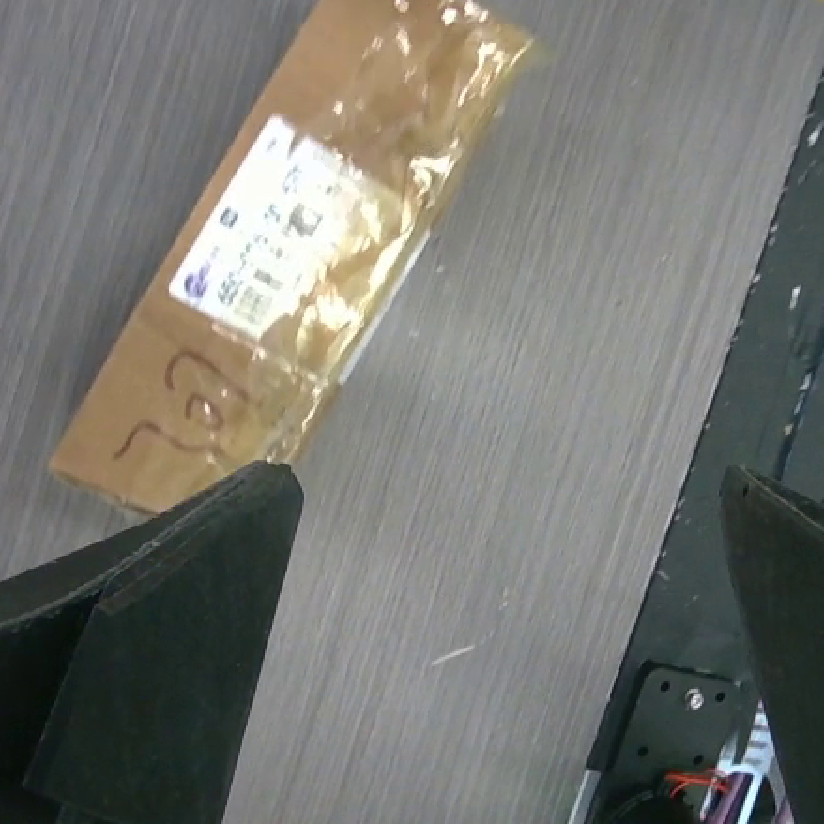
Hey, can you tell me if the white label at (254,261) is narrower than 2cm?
no
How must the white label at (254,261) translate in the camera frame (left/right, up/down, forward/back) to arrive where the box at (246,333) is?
left 0.3cm, down 2.6cm, forward 0.2cm
